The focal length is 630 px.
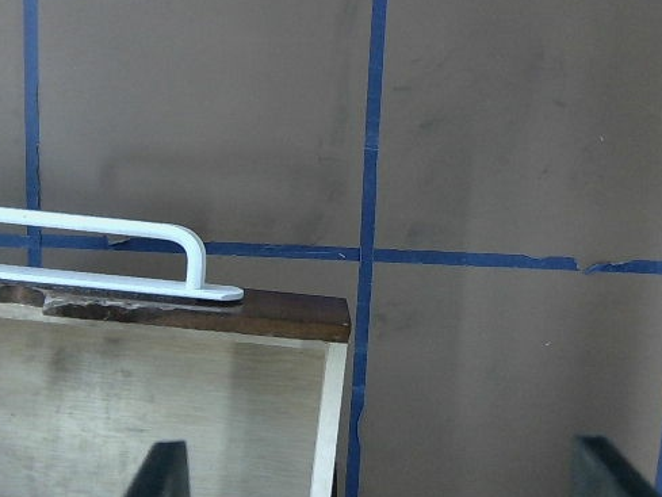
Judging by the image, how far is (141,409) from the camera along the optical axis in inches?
14.03

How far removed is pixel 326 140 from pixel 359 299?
0.396ft

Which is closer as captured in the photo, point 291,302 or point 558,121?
point 291,302

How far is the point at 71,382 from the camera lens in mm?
355

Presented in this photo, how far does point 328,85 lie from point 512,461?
0.32 meters

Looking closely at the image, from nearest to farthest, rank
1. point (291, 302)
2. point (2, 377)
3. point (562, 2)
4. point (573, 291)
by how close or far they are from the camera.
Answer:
point (291, 302) < point (2, 377) < point (562, 2) < point (573, 291)

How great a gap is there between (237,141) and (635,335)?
1.077 ft

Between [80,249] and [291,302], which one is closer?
[291,302]

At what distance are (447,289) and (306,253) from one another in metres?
0.11

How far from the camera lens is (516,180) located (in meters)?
0.45

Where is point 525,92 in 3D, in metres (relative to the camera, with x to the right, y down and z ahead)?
(0.138, -0.110, 0.437)

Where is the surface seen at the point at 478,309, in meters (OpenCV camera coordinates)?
(0.110, 0.045, 0.469)

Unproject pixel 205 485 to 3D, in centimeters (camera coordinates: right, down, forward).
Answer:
(-7.1, 13.3, 35.8)

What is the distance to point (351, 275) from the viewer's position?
0.47 m

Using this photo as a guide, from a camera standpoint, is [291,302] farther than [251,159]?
No

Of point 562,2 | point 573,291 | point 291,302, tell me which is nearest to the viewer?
point 291,302

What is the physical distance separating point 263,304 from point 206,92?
0.635ft

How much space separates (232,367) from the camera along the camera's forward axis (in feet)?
1.14

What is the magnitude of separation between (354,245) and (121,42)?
0.721ft

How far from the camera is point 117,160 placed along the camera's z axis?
451 millimetres

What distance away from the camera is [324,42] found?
43.3 cm

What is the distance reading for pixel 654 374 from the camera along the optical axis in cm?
47.7

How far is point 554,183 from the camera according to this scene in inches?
17.71
